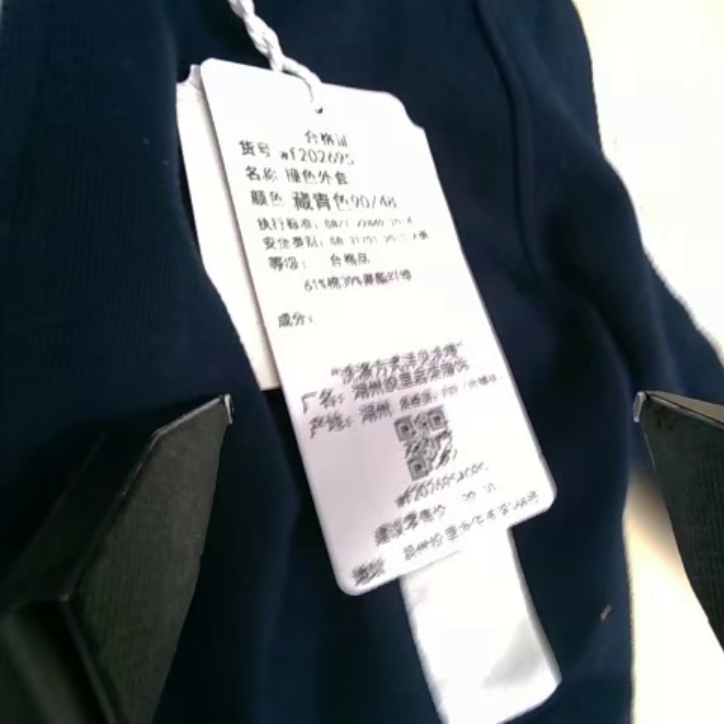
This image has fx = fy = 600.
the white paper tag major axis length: 102mm
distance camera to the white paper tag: 126mm
